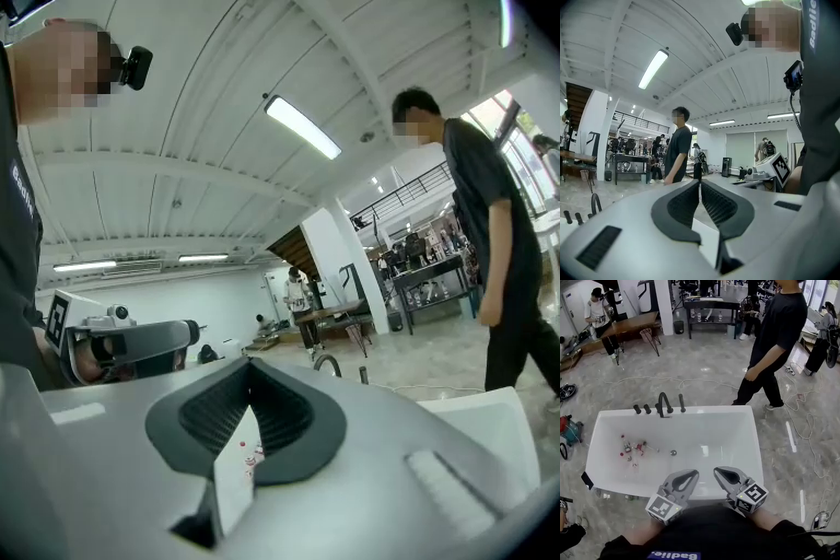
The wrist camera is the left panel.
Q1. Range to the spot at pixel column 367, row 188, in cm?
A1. I'd say 702.4 cm.

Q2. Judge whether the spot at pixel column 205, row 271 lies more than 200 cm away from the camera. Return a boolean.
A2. True

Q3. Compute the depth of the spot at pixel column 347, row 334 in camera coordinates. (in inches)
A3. It's about 124.2 in away.

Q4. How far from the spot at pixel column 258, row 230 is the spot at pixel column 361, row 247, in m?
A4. ~2.359 m

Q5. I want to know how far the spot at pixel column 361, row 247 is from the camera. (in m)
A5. Estimated at 2.835 m.

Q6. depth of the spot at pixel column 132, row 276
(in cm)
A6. The camera is 296.4 cm from the spot at pixel column 132, row 276.

